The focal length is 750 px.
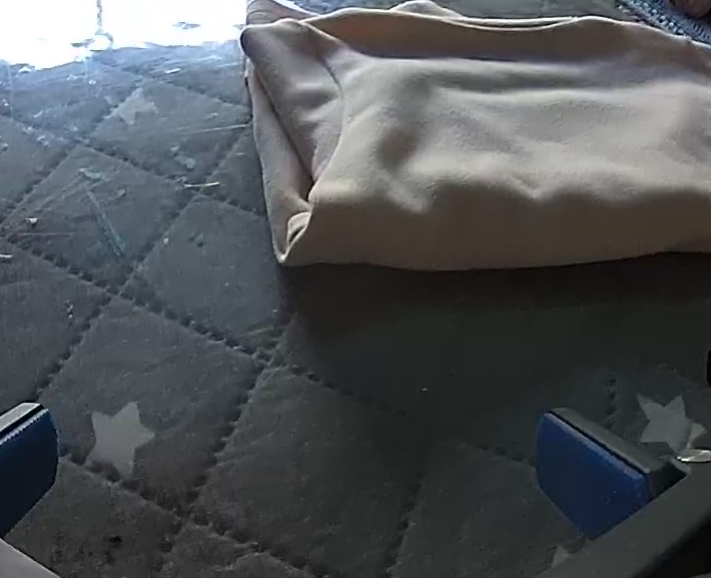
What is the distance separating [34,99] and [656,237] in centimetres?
25.5

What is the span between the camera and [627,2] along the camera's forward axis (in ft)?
1.531

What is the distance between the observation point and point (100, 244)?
0.771 ft

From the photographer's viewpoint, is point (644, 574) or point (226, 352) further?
point (226, 352)

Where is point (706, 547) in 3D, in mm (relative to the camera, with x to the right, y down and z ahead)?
(44, 33, 82)

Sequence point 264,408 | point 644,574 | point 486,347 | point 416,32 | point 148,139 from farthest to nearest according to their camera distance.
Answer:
point 416,32, point 148,139, point 486,347, point 264,408, point 644,574

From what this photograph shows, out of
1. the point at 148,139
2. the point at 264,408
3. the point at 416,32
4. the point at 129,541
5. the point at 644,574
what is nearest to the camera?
the point at 644,574

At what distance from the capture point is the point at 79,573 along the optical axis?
0.162 metres

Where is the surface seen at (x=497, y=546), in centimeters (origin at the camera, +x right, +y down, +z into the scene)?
(3.8, 6.9, 18.7)

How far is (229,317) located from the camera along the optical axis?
0.742ft

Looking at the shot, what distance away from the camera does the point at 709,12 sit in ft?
4.368

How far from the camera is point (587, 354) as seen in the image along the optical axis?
24.1cm

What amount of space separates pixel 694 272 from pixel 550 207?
0.260 feet

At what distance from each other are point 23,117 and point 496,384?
208 mm

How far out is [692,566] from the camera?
0.080 metres

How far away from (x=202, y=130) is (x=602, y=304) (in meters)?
0.167

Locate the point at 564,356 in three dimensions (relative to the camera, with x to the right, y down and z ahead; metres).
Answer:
(0.069, 0.023, 0.238)

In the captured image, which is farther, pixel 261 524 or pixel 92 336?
pixel 92 336

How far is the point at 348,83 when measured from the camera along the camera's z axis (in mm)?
279

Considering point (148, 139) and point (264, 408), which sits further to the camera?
point (148, 139)

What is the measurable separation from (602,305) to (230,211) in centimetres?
13.7

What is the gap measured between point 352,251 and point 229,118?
101mm

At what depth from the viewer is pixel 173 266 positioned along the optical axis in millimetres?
235
